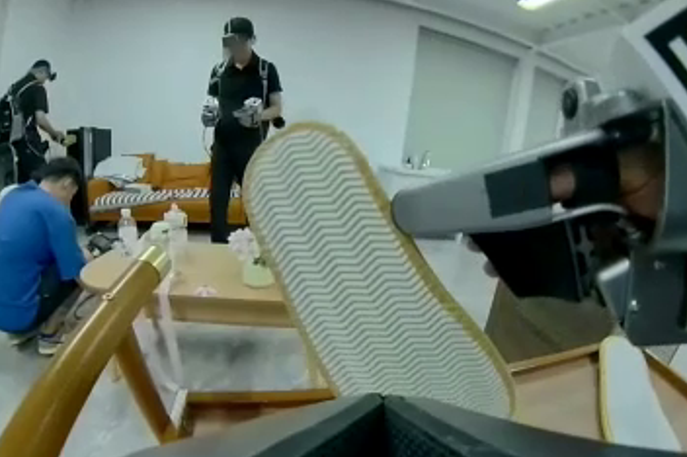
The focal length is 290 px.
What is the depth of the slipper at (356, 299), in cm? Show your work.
Actual span: about 7.4 cm
Edge pixels: (303, 336), (421, 256)
Apparent span = sqrt((421 - 303)^2 + (336 - 256)^2) = 143 px
Depth = focal length * actual span / apparent span = 290 * 7.4 / 143 = 15.0 cm
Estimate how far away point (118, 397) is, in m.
0.848
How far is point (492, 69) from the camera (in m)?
3.311
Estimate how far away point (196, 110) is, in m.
2.632
